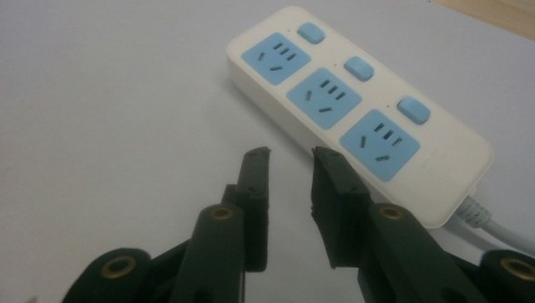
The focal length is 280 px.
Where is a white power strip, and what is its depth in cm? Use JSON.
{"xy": [346, 107], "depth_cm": 16.1}
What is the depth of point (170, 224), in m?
0.16
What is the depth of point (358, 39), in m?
0.23
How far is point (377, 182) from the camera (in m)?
0.14
